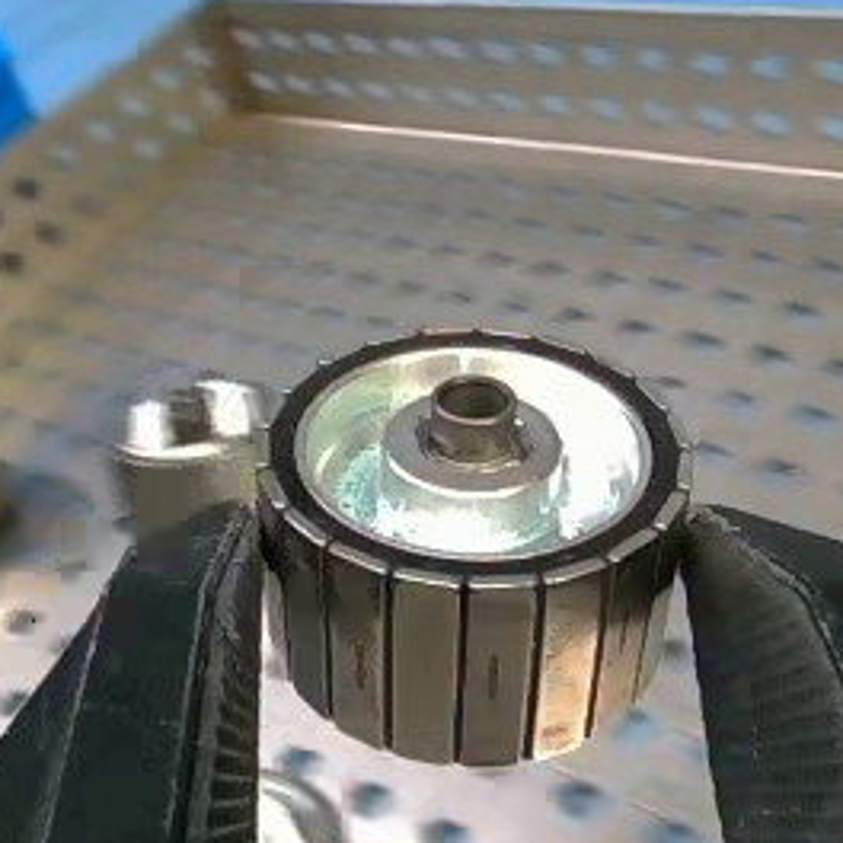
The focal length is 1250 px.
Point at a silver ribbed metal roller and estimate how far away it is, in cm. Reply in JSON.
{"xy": [474, 496], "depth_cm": 10.0}
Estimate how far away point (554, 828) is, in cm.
17.2
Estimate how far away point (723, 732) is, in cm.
9.1
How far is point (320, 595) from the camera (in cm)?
10.0
